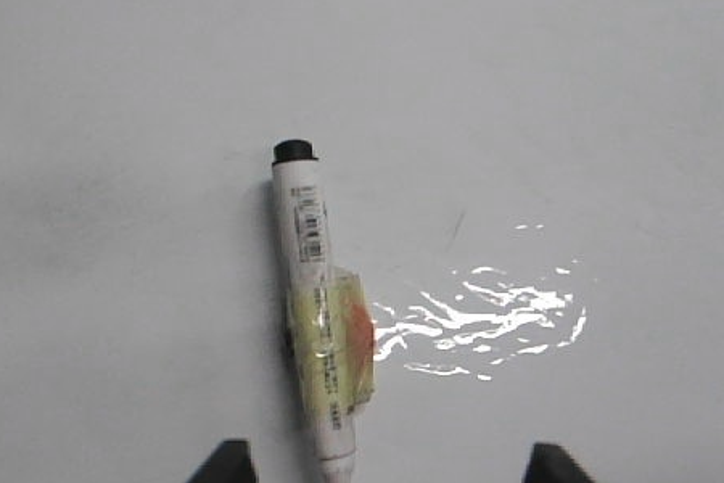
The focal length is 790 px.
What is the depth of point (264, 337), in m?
0.280
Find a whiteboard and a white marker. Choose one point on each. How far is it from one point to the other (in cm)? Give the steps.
Whiteboard: pixel (650, 110), depth: about 30.3 cm
White marker: pixel (316, 305), depth: about 25.9 cm
Difference across the image: about 14.3 cm
Depth difference = 30.3 - 25.9 = 4.4 cm
Straight-line distance = sqrt(difference across the image^2 + depth difference^2) = sqrt(14.3^2 + 4.4^2) = 15.0 cm
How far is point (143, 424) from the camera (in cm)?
27.4
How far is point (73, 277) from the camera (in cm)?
27.0
